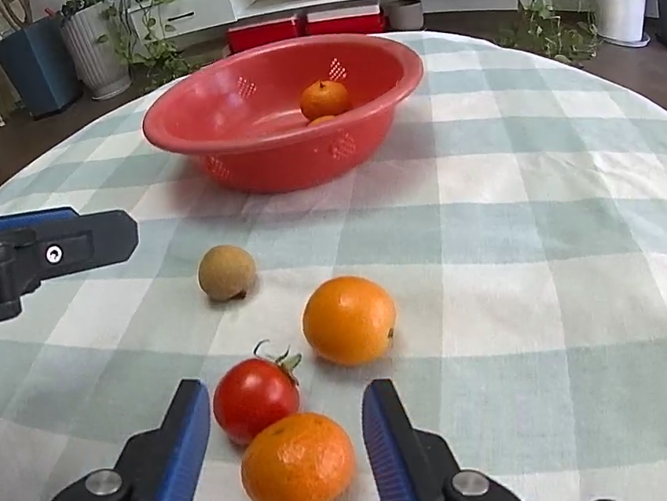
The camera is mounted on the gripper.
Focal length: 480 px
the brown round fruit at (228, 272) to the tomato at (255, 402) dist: 8.2 centimetres.
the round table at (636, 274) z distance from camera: 18.6 centimetres.
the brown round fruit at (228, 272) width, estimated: 3.0 centimetres.
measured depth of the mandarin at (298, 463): 14.0 centimetres.
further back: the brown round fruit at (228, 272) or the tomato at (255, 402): The brown round fruit.
